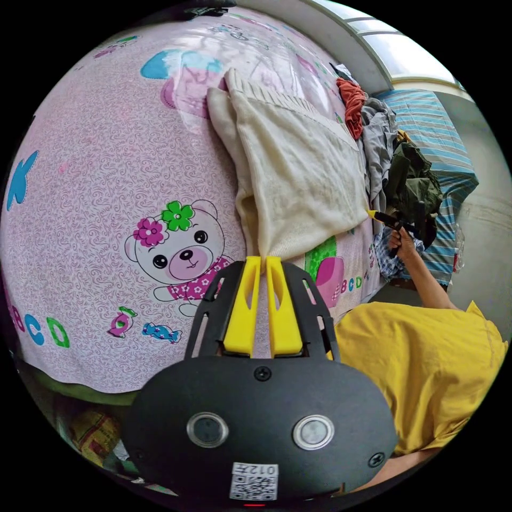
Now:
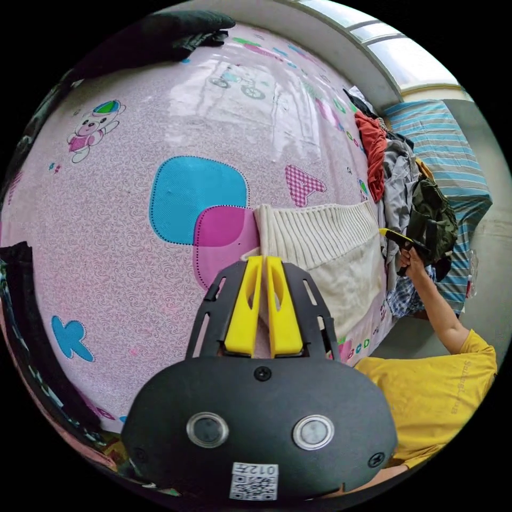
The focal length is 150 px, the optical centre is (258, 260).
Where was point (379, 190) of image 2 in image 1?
[357, 130]
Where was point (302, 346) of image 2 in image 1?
on the gripper
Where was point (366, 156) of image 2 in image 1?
[344, 105]
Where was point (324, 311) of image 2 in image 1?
on the gripper
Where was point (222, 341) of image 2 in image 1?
on the gripper
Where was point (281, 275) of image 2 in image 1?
moved
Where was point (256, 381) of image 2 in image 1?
on the gripper
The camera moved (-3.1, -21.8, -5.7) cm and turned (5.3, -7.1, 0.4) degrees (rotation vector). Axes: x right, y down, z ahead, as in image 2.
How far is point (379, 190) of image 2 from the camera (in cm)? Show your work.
Same point in image 1: (357, 130)
Lens distortion: too large to triangulate
Estimated depth ~ 43.2 cm
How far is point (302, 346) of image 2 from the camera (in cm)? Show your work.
Same point in image 1: it moves with the camera, so can't triangulate
Estimated depth ~ 6.2 cm
